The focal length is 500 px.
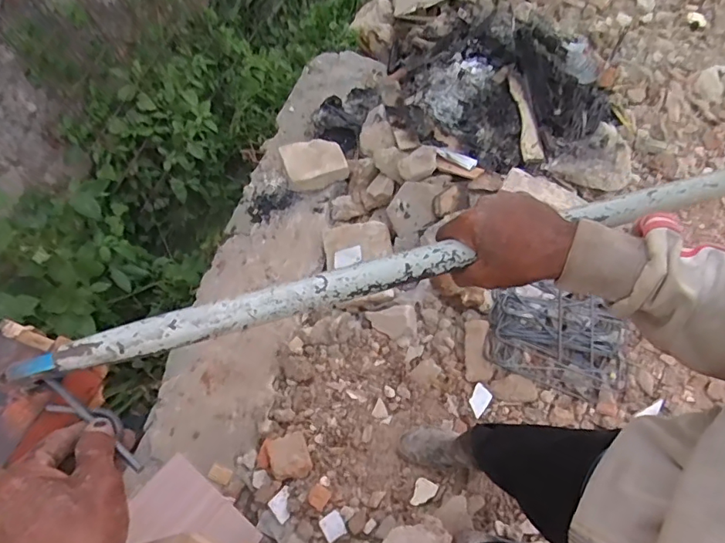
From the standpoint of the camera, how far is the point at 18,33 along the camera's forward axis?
1.595 meters

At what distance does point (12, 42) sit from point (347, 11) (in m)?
1.512

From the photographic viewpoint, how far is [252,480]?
1.297 meters

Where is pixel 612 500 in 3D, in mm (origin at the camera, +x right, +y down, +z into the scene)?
(220, 201, 424)

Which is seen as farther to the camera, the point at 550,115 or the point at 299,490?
the point at 550,115

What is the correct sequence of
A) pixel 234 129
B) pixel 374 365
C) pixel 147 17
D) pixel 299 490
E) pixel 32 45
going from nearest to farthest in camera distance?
pixel 299 490 → pixel 374 365 → pixel 32 45 → pixel 147 17 → pixel 234 129

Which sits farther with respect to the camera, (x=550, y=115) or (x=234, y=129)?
(x=234, y=129)

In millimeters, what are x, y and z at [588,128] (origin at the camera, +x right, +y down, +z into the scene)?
(833, -526, 1782)

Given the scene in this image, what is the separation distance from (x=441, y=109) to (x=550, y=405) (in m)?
1.036

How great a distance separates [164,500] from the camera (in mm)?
1111

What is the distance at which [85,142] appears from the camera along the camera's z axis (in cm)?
180.1

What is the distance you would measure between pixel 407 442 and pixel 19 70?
1.650 metres

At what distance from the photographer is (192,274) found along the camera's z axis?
6.102 ft

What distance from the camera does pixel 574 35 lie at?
2231 mm

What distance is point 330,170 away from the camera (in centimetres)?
167.5

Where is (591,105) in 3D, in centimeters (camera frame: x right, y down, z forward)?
(88.0, -64.0, 186.5)

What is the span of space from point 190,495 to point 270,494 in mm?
203

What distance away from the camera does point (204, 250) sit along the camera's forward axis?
221.6 centimetres

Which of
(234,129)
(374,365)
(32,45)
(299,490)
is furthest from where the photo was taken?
(234,129)

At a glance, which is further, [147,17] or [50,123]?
[147,17]

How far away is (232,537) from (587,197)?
4.883ft

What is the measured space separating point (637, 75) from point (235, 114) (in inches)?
67.86

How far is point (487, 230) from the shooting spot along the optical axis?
0.422 meters
